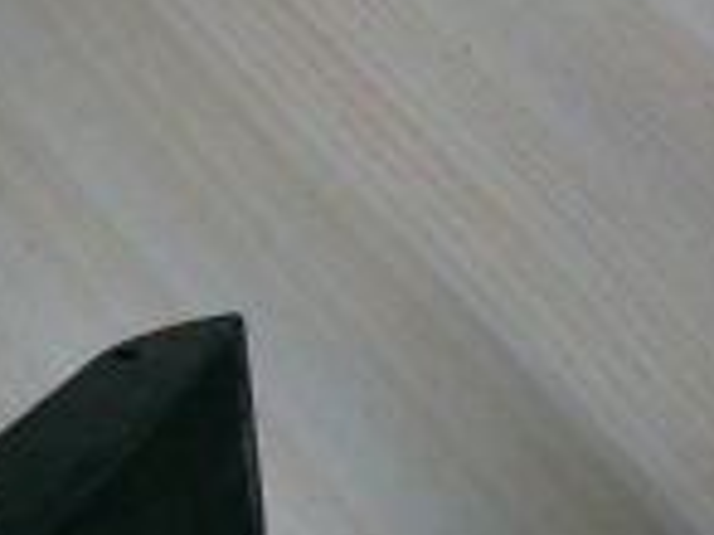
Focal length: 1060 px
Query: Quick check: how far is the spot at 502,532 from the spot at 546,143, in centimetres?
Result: 5.5 cm
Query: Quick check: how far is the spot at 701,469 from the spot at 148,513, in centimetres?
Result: 7.9 cm
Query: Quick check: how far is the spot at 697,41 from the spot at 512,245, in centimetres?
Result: 4.1 cm
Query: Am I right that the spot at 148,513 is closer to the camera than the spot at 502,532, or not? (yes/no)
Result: yes
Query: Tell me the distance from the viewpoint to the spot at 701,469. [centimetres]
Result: 13.2 cm
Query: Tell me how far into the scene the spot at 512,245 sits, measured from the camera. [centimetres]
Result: 14.9 cm
